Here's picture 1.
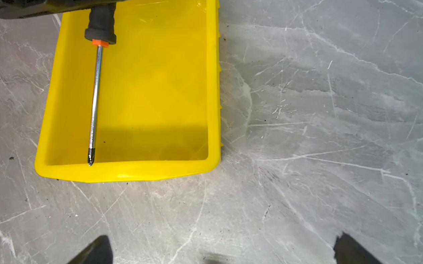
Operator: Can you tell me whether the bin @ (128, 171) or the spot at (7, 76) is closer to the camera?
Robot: the bin @ (128, 171)
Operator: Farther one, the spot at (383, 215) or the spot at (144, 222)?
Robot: the spot at (144, 222)
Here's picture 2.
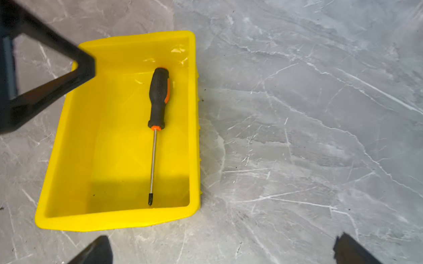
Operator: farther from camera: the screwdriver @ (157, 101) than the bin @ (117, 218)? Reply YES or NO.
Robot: YES
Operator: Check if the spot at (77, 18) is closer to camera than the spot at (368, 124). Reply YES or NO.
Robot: NO
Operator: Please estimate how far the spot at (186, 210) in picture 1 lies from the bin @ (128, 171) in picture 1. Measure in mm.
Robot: ~90 millimeters
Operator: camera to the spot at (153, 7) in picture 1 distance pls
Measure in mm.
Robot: ~326 millimeters
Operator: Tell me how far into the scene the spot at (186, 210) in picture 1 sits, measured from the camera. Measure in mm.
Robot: ~267 millimeters
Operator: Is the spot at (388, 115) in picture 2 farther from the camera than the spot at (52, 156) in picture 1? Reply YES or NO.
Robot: YES
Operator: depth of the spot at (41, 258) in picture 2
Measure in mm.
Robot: ~319 millimeters
